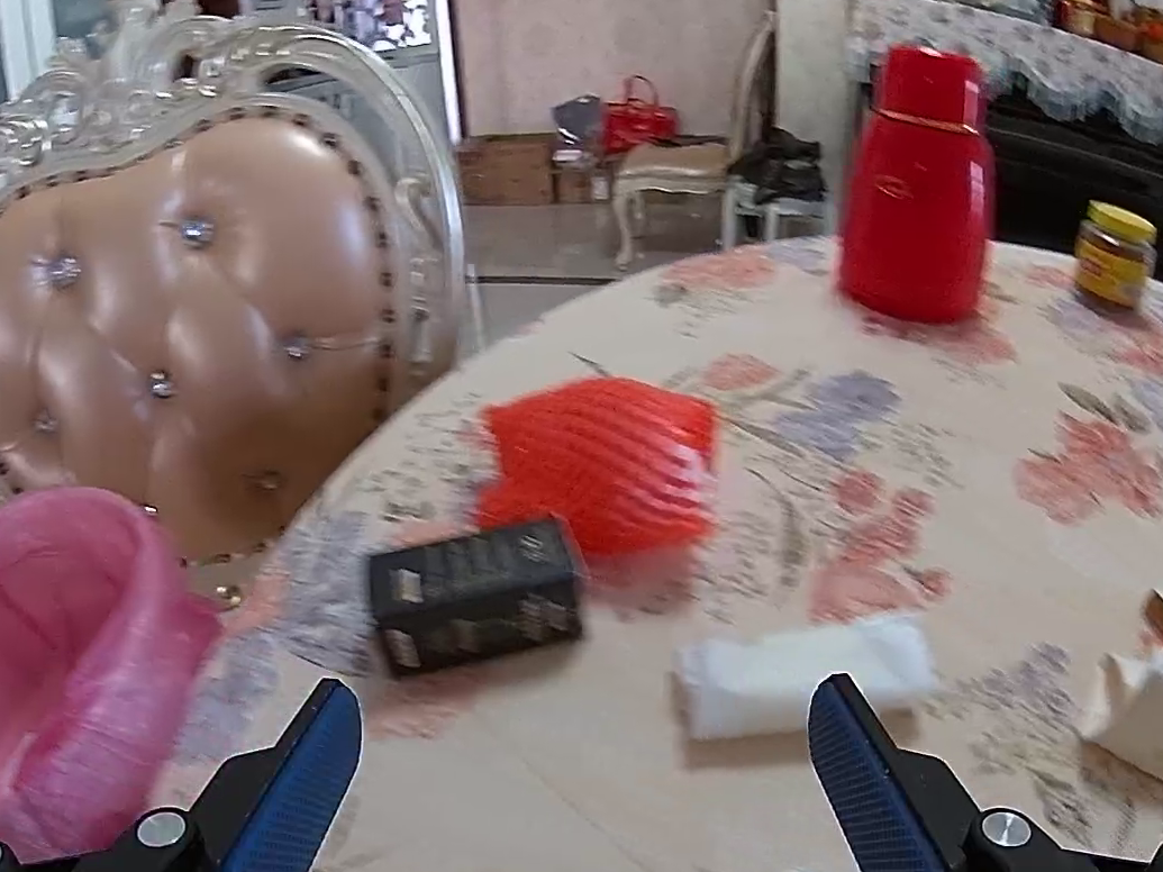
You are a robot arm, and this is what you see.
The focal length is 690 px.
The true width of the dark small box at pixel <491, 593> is 0.049 m.
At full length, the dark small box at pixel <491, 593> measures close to 0.080 m.
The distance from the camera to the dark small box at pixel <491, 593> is 0.258 m.
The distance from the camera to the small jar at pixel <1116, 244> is 0.518 m.
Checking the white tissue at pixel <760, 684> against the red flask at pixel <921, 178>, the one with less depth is the white tissue.
